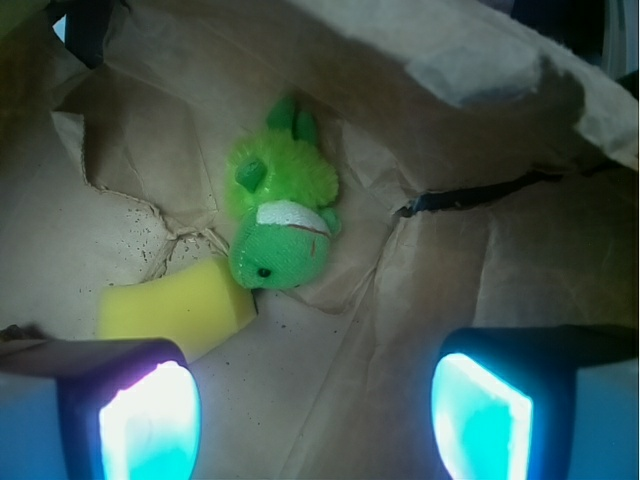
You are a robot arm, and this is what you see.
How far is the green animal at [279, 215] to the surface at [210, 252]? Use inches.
2 inches
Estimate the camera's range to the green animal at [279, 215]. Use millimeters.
111 millimeters
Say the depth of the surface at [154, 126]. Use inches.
6 inches
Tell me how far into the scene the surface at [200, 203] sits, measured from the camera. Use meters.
0.14 meters
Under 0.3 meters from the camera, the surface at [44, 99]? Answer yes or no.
Yes
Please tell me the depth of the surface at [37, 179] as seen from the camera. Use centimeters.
14 centimeters
